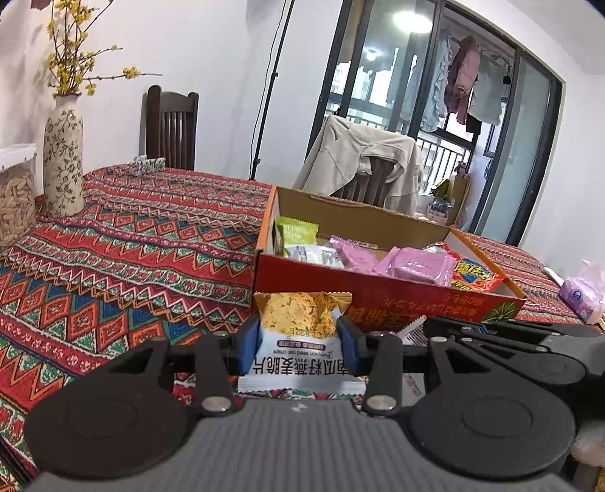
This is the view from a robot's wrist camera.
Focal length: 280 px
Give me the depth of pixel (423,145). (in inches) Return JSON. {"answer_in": 140.4}
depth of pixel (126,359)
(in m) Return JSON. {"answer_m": 0.075}
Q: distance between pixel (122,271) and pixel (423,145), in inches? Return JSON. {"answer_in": 162.6}
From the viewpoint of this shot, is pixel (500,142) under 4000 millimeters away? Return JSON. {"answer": true}
